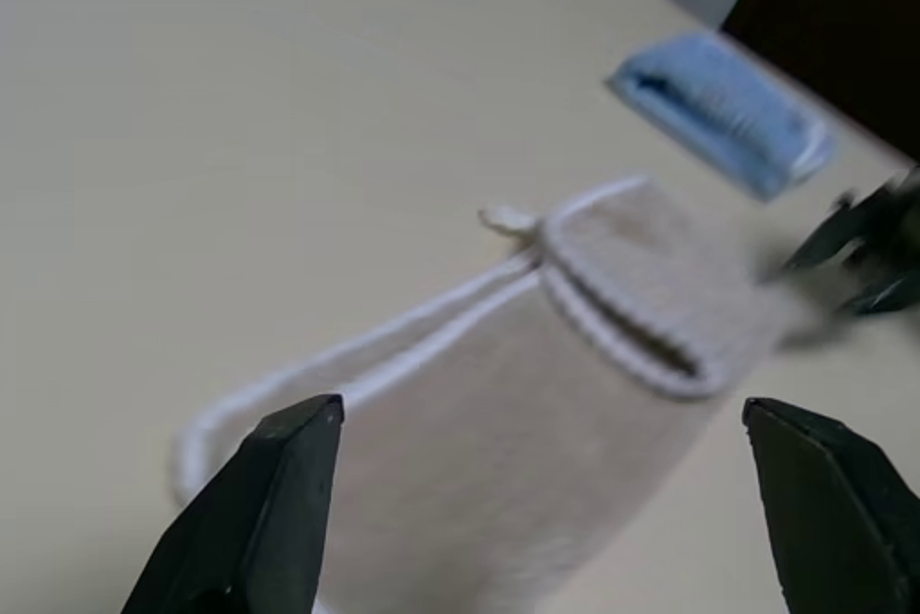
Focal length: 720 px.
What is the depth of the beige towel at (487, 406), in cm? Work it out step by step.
True size ~ 13.3 cm
Endpoints: (410, 314), (603, 544)
Size in the image = sqrt((603 - 410)**2 + (544 - 314)**2) = 300 px
Depth = focal length * true size / size in the image = 720 * 13.3 / 300 = 31.9 cm
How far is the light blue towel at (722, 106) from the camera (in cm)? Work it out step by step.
True size ~ 16.5 cm
Endpoints: (644, 49), (812, 173)
Size in the image = sqrt((812 - 644)**2 + (173 - 49)**2) = 209 px
Depth = focal length * true size / size in the image = 720 * 16.5 / 209 = 56.8 cm
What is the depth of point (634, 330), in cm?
38.8
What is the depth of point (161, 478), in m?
0.237
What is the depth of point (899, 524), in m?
0.082
